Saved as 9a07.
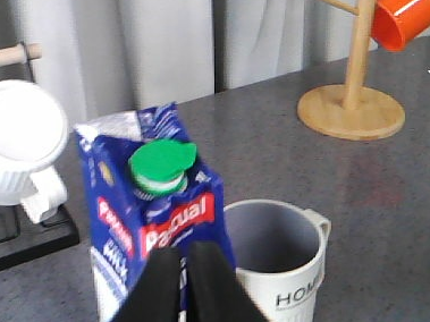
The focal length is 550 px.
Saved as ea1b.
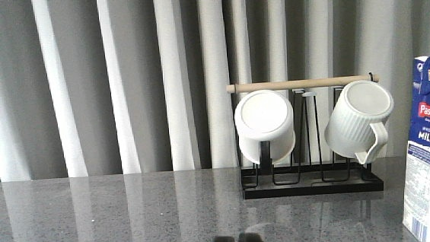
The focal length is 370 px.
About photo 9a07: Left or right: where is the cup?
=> Left
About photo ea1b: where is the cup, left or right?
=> Right
